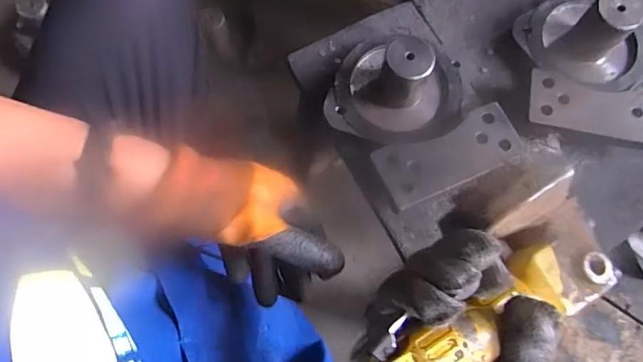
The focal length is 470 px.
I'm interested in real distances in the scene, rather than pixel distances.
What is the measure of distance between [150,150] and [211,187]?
0.149 ft

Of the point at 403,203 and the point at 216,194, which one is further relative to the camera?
the point at 403,203

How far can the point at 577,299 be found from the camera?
0.917 feet

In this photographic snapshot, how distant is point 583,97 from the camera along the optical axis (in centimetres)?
49.3

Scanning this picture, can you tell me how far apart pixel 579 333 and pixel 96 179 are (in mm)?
654

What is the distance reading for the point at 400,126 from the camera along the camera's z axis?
1.652ft

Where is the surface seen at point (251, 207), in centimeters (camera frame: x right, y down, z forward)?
(-4.6, 1.7, 30.3)

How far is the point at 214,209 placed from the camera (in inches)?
11.91

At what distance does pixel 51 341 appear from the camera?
180 mm

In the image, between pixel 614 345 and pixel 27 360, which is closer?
pixel 27 360

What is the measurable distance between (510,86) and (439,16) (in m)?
0.12

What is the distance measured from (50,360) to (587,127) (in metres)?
0.51

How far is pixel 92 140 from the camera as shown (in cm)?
29.4

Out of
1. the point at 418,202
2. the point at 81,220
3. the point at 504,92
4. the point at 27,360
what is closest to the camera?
the point at 27,360

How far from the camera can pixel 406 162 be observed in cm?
46.1

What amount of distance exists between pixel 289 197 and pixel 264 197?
30 millimetres

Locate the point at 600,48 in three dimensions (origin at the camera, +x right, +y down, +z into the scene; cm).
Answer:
(31.6, -15.0, 52.7)

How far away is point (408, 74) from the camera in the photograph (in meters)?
0.45

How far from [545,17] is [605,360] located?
0.47 metres

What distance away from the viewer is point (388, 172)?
0.46m

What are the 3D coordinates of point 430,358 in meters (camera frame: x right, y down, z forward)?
(0.060, 0.098, 0.258)

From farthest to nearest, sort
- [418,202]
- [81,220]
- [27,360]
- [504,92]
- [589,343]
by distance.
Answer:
[589,343] > [504,92] > [418,202] > [81,220] > [27,360]
